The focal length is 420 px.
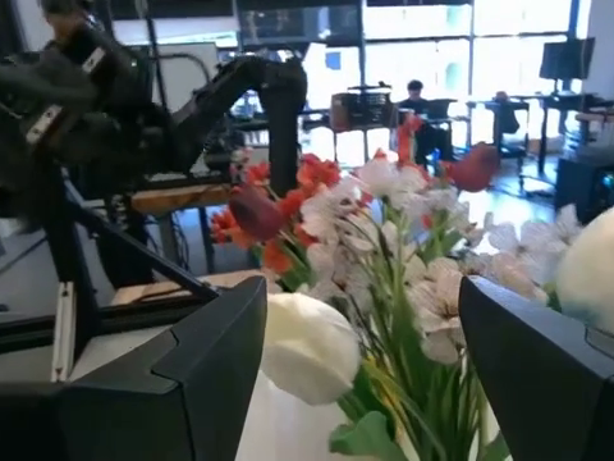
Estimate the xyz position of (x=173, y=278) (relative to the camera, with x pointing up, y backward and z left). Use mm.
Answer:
(-81, -719, 224)

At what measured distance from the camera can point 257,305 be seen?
0.307 ft

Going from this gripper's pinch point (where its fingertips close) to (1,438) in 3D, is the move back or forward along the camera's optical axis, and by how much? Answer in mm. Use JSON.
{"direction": "back", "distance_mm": 73}

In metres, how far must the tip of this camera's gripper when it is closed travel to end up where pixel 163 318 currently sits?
0.695

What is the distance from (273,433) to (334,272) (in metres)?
0.336

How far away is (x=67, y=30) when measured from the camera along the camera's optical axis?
367mm

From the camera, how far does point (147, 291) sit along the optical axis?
2.809 feet

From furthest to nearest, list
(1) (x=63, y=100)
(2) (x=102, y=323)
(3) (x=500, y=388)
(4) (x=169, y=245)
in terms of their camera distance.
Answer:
(4) (x=169, y=245), (2) (x=102, y=323), (1) (x=63, y=100), (3) (x=500, y=388)

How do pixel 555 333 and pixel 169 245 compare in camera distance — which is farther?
pixel 169 245

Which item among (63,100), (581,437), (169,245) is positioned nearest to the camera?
(581,437)

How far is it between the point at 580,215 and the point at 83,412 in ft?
12.382

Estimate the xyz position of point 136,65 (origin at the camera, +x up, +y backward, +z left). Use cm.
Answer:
(15.9, -41.2, 16.5)

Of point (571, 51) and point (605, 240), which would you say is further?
point (571, 51)

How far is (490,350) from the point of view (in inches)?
3.49

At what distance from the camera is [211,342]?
0.230 feet

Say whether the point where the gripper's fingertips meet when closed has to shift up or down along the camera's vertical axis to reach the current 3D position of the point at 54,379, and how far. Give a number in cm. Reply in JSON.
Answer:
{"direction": "down", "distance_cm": 19.5}

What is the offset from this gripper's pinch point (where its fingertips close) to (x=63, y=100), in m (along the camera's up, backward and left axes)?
(0.128, -0.255, 0.223)

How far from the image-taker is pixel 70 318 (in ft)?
2.213

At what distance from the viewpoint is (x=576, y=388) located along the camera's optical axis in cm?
6.3

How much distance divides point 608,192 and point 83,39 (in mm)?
3658

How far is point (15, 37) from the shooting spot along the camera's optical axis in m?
0.620

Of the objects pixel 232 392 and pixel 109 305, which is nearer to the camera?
pixel 232 392

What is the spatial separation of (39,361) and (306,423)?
456mm

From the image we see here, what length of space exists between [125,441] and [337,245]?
0.192 metres

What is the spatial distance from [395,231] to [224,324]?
6.65 inches

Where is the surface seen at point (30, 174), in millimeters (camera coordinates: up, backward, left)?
(50, -385, 246)

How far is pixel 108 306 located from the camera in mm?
771
